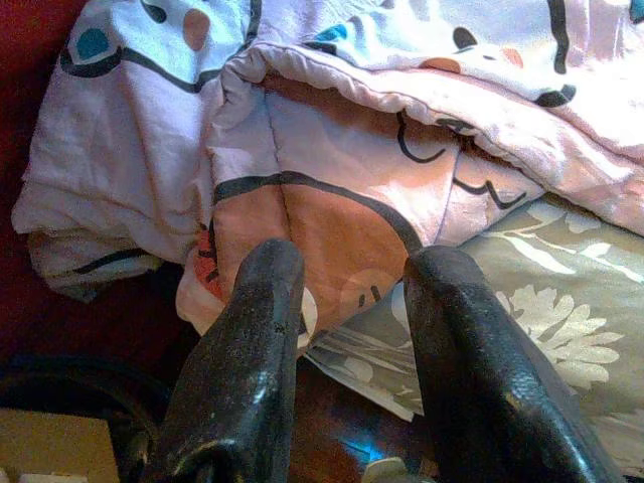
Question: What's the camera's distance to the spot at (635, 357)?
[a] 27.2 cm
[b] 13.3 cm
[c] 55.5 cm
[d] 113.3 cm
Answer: a

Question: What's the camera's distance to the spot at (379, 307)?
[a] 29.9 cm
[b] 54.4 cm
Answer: a

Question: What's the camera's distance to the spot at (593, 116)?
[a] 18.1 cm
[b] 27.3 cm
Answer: b

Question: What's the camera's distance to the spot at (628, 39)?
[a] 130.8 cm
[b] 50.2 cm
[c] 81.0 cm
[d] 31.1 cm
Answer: d

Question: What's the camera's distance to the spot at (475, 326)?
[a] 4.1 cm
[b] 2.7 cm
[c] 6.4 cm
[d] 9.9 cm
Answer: c

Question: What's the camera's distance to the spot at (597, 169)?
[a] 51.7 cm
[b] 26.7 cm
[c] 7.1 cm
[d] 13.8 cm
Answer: b

